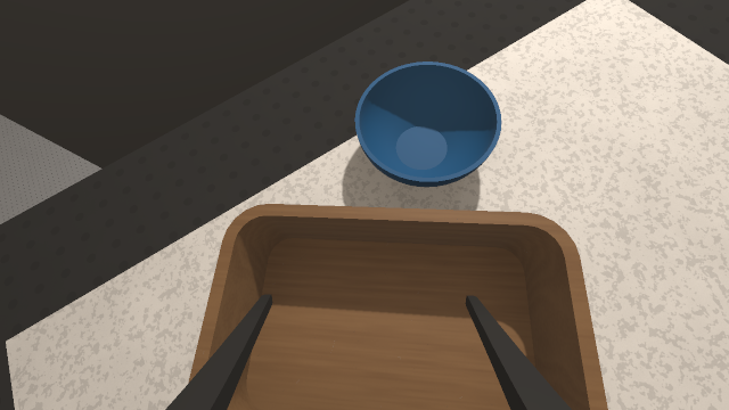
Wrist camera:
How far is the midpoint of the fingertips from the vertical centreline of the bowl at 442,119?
13.0 cm.

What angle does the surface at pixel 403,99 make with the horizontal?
52°.

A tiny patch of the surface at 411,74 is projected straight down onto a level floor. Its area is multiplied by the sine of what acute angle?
11°.

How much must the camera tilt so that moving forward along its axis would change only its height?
22°.

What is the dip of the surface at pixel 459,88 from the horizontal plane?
70°.

